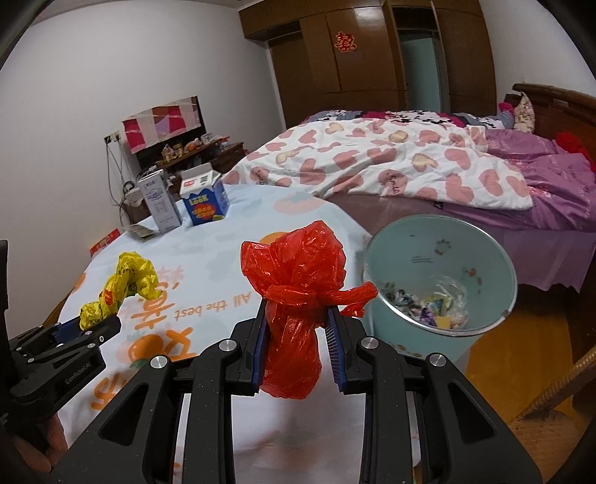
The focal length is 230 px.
range the point at (278, 91) to the point at (450, 282) (meters) = 4.4
greater camera distance (the point at (264, 288), the point at (419, 325)) = point at (419, 325)
the point at (385, 80) distance from viewpoint (meters) = 2.3
viewer distance to the point at (278, 91) (meters) = 3.6
measured depth of the point at (332, 88) (meters) = 2.7
lens-to-point at (220, 55) distance (meters) = 2.3
the point at (264, 288) → the point at (385, 80) length (meters) = 3.4
distance between the point at (332, 88) and the point at (220, 55) (meters) = 1.7
